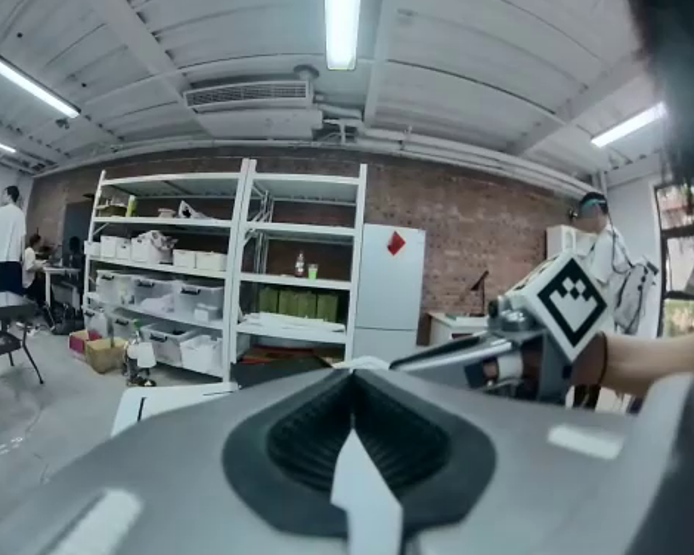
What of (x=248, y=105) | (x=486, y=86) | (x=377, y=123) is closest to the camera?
(x=486, y=86)

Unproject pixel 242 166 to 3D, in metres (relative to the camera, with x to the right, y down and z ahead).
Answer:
(-0.896, -0.946, 1.671)

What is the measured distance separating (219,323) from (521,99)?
3.474 metres

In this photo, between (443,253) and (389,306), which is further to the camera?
(443,253)

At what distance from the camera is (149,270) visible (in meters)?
1.790

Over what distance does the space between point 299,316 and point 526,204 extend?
3.171m

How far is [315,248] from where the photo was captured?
2.308 meters

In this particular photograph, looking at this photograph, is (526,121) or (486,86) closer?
(486,86)

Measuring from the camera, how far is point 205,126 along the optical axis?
190.3 centimetres

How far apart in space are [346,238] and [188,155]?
7.953ft

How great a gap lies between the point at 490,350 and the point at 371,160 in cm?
262.2

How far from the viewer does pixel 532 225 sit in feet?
8.037

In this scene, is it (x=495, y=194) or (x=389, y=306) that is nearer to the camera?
(x=389, y=306)

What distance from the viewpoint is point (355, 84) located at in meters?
1.714

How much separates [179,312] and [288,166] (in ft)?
6.212

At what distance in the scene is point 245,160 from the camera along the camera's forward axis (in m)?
1.675

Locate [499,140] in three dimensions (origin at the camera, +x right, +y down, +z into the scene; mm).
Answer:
(1960, -1707, 2215)

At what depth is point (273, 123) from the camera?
6.290ft

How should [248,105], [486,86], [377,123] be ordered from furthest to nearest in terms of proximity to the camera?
[377,123]
[248,105]
[486,86]

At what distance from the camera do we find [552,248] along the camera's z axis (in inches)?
91.03

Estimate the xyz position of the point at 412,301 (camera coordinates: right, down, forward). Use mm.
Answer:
(540, 205, 1803)

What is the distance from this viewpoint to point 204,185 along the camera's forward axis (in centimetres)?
188.2

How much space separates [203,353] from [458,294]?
2.648 meters
